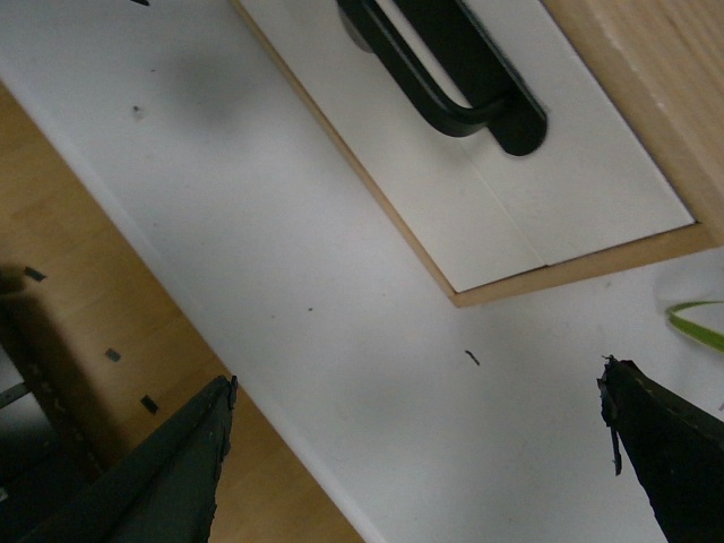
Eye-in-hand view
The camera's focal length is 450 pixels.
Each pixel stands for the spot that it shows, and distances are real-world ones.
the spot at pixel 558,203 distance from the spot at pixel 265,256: 7.6 inches
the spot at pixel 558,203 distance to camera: 8.0 inches
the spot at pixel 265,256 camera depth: 12.3 inches
